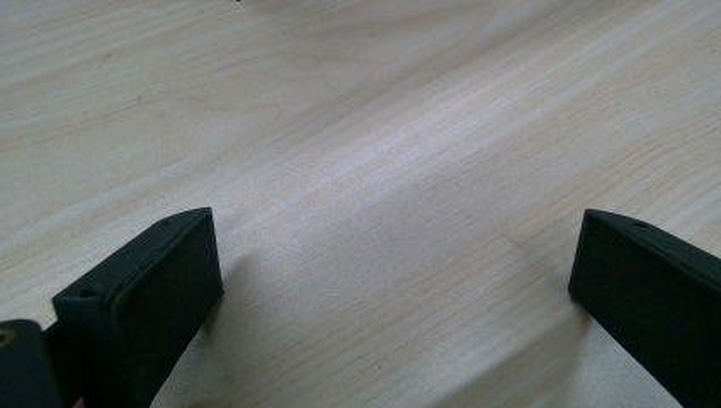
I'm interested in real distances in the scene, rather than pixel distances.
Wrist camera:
**Question:** Measure how far the spot at (x=204, y=260) and the spot at (x=286, y=325) are from each other.
**Answer:** ~28 mm.

**Question:** Give the depth of the spot at (x=187, y=123) relative to the camera.
**Answer:** ~123 mm.

**Question:** Tell me the distance from the camera to the spot at (x=204, y=260).
**Answer:** ~79 mm.

**Question:** Depth reading at the spot at (x=286, y=325)?
**Answer:** ~95 mm.

